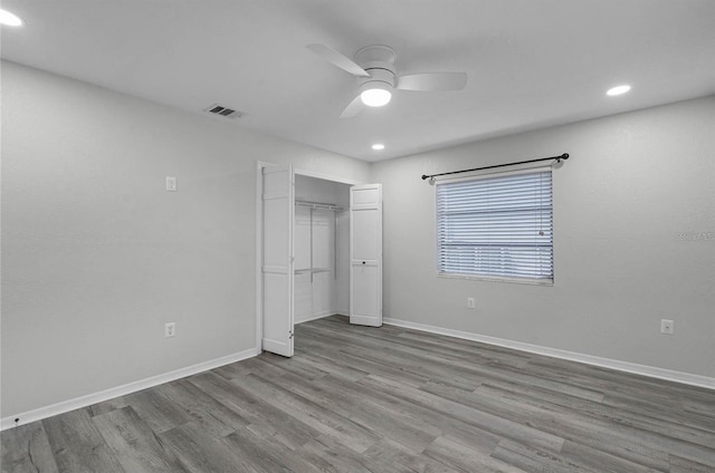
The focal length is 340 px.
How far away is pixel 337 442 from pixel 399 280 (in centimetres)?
305

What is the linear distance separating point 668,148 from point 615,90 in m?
0.86

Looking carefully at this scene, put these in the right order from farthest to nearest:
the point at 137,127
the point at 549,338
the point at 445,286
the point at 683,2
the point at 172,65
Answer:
the point at 445,286, the point at 549,338, the point at 137,127, the point at 172,65, the point at 683,2

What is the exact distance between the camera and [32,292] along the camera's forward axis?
245 centimetres

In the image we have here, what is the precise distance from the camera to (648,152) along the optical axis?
3213 mm

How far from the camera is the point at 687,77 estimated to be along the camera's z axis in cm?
263

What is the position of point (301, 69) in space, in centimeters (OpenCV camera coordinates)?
(-42, -124, 250)

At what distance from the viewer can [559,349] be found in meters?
3.69

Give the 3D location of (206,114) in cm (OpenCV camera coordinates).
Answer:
(-152, -123, 338)

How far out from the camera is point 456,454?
203cm

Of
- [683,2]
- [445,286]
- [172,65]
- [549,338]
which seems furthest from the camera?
[445,286]

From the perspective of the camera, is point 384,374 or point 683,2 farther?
point 384,374

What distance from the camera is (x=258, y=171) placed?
3.86m

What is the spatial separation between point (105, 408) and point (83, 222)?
1462mm

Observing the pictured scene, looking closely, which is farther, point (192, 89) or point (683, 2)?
point (192, 89)

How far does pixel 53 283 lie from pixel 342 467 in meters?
2.48

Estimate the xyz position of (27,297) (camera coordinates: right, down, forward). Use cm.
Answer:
(-238, 44, 243)

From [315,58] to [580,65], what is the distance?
1920 mm

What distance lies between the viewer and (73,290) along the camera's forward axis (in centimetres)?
262

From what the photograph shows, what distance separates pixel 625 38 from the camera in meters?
2.12

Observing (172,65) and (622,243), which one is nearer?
(172,65)

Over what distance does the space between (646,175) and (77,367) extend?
5.24 m

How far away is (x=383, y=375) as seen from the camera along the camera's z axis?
321 centimetres
